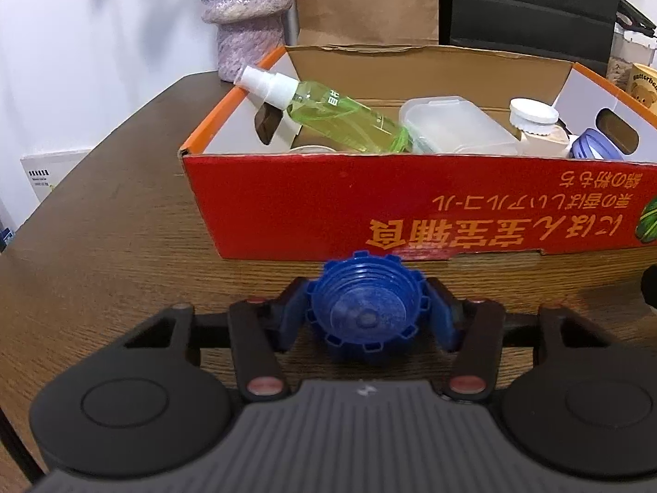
Question: Find the orange-edged cardboard box @ [268, 203] in the image. Is the ribbed blue plastic cap @ [368, 301] to the right or left of it?
Answer: Right

Question: Is the ribbed blue plastic cap @ [368, 301] skinnier than 2.5 inches? True or false?
Answer: True

Question: With respect to the orange-edged cardboard box @ [268, 203], does the ribbed blue plastic cap @ [368, 301] appear down or up in the frame?
Answer: Down

